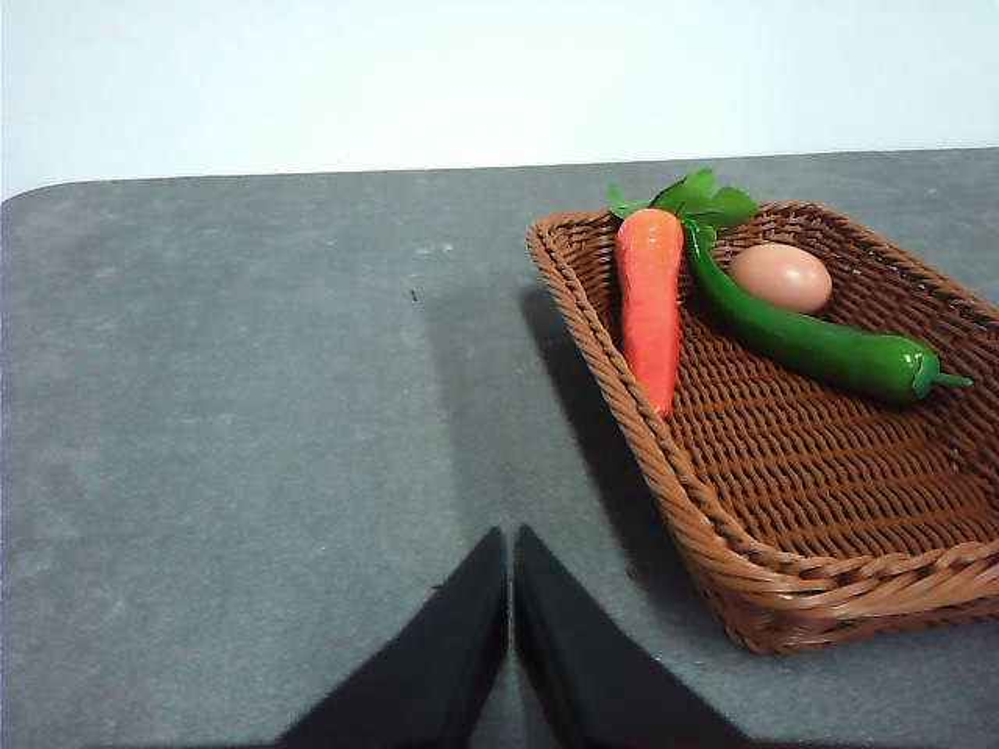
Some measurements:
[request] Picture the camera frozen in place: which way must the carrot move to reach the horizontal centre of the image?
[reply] left
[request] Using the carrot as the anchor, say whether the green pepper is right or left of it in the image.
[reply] right
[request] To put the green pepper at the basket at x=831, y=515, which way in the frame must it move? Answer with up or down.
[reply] down
